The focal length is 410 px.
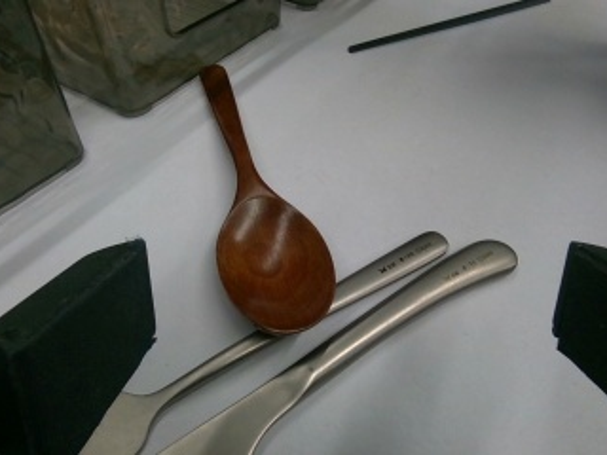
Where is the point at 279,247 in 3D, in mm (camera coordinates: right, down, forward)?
(-9, 7, 153)

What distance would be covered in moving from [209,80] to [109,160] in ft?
0.253

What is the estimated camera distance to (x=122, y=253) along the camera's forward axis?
7.7 centimetres

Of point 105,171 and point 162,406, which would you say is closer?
point 162,406

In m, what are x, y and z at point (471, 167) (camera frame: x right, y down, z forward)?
(0.090, -0.032, 0.218)

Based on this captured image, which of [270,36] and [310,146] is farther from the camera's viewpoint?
[270,36]

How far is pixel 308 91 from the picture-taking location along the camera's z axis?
0.253 metres

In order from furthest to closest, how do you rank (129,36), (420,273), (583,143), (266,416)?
(583,143), (129,36), (420,273), (266,416)

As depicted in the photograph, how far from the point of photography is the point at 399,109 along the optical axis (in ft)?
0.816

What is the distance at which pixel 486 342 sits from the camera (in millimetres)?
153

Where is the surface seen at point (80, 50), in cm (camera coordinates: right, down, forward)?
(-10.9, -8.7, 20.4)

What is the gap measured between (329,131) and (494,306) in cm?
12.5

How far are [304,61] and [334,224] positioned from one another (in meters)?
0.144

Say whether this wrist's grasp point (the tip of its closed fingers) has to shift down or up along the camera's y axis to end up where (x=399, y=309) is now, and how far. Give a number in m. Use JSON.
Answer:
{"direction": "down", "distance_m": 0.024}

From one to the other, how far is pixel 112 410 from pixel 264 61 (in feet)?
0.729

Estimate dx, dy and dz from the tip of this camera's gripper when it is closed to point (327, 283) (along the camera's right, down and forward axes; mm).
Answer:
(-5, 12, 32)

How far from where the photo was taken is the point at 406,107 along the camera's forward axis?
25.0 cm

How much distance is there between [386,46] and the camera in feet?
0.983

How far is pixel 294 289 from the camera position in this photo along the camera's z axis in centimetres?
14.1

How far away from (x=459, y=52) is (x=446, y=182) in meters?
0.150

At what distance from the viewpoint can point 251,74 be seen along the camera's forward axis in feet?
0.856

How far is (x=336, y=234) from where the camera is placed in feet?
0.597

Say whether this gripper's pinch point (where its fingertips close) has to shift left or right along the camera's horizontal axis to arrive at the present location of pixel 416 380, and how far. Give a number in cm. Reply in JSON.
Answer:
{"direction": "right", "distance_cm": 2.6}

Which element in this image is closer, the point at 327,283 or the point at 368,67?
the point at 327,283

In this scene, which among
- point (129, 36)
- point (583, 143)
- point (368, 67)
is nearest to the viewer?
point (129, 36)

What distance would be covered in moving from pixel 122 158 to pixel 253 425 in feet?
0.466

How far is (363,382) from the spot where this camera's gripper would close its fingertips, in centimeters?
5.3
